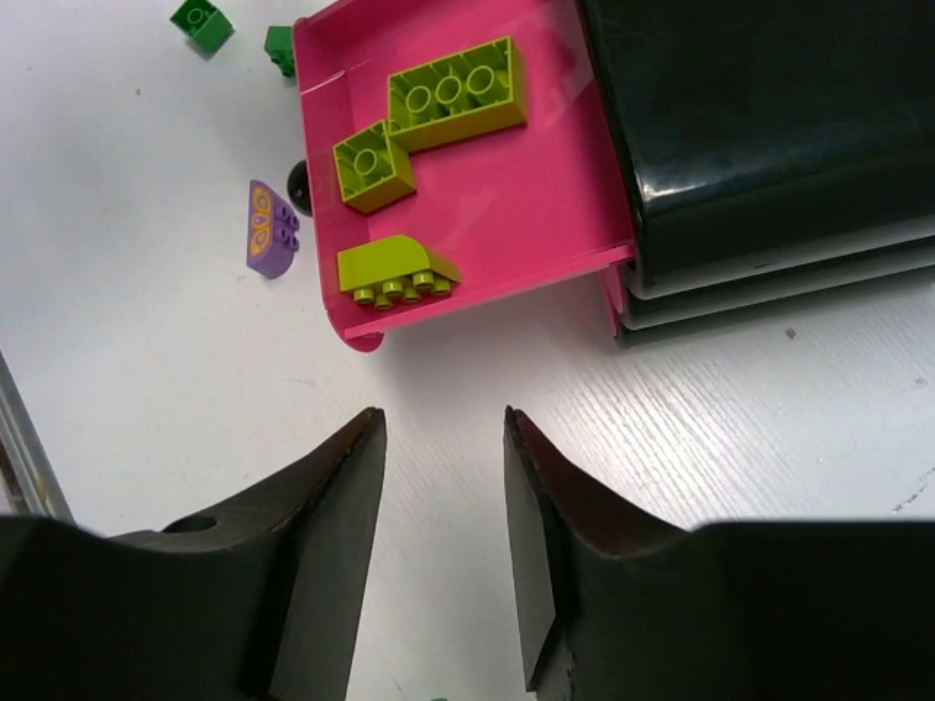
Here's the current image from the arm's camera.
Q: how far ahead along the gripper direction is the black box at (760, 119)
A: 9.7 cm
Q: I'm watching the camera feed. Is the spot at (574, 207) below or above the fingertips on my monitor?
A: Above
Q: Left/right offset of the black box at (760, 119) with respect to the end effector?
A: Right 10.1 cm
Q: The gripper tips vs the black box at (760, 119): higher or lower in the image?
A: Lower
